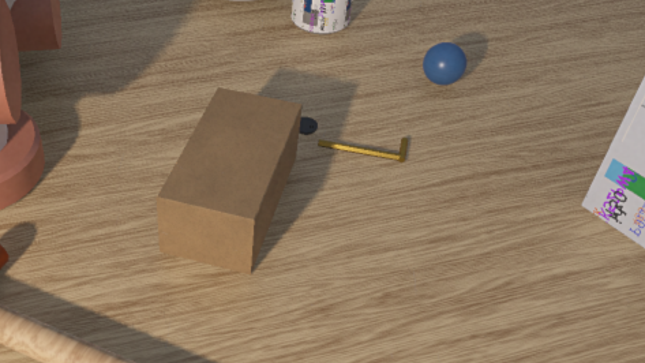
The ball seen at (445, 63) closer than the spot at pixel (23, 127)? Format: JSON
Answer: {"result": false}
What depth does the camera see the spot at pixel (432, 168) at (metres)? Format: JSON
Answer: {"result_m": 0.700}
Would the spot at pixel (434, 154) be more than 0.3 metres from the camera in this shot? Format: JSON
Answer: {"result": true}
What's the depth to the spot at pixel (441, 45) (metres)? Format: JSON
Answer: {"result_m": 0.777}
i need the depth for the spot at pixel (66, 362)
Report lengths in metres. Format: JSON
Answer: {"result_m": 0.480}
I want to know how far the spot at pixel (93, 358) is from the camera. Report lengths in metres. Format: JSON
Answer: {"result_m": 0.479}
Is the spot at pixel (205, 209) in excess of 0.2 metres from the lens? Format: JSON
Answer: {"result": true}
